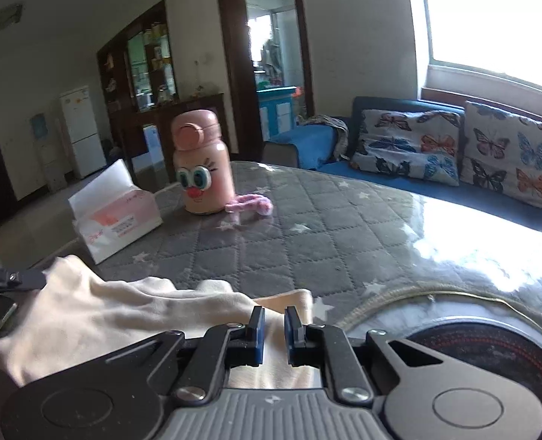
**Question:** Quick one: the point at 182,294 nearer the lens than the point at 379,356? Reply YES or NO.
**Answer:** NO

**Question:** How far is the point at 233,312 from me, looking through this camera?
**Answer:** The camera is separated from the point at 233,312 by 0.191 meters.

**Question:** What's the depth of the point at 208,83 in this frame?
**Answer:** The point at 208,83 has a depth from the camera of 2.517 meters.

